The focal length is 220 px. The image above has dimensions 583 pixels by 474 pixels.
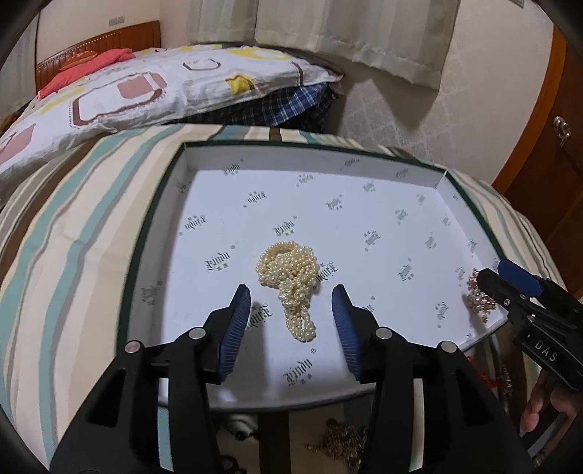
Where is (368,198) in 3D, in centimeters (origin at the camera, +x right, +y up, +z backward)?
(8.1, 3.9, -22.3)

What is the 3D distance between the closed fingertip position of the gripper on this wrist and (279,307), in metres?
0.015

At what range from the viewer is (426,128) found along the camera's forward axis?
2.093 ft

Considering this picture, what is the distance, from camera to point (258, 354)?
116 mm

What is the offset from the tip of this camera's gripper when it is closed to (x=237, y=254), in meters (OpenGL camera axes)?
(-0.038, 0.021, -0.026)

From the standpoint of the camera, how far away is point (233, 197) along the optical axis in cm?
19.3

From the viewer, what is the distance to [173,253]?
0.147 meters

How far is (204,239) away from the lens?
0.525 ft

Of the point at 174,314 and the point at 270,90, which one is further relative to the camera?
the point at 270,90

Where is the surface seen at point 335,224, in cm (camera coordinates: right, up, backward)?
(3.7, 0.9, -19.1)

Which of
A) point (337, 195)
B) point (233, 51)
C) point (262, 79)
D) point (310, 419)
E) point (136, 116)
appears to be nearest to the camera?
point (310, 419)

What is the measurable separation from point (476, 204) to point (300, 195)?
30.2 centimetres

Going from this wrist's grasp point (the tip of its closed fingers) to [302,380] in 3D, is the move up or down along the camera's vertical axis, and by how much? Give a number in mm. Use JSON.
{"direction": "down", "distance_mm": 48}

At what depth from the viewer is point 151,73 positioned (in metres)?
0.408

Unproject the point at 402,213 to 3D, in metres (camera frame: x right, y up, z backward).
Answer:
(0.118, 0.024, -0.219)

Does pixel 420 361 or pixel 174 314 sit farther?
pixel 174 314

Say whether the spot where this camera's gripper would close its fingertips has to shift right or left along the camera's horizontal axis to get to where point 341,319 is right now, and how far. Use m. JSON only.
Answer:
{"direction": "right", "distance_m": 0.025}

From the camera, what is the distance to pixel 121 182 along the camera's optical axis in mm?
187

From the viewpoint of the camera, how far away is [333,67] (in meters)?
0.699

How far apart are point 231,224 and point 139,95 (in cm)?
48.4

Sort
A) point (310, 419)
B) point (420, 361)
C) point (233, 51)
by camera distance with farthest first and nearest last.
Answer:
point (233, 51) > point (310, 419) > point (420, 361)

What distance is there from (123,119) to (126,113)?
0.067 ft

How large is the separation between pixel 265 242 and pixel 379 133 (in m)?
0.830

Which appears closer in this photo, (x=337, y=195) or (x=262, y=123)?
(x=337, y=195)

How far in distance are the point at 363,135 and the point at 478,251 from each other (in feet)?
2.547

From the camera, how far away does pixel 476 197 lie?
29.2cm

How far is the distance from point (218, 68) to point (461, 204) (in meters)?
0.683
